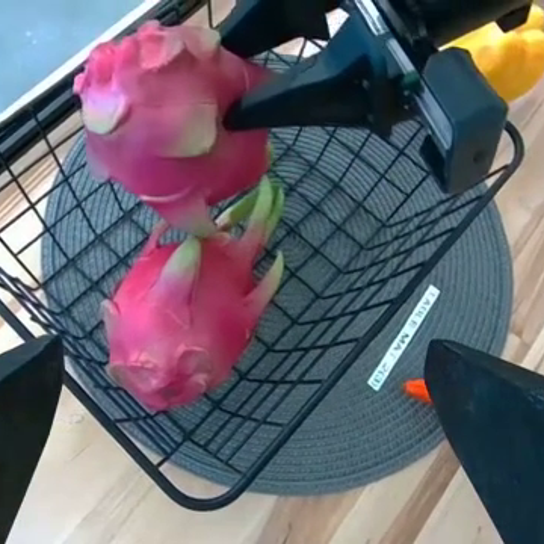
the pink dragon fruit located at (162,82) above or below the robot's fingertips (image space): above
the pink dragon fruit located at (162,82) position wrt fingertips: 32mm left, 62mm up and 133mm forward
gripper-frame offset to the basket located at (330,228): 86mm right, 45mm down and 293mm forward
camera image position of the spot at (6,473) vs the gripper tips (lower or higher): lower
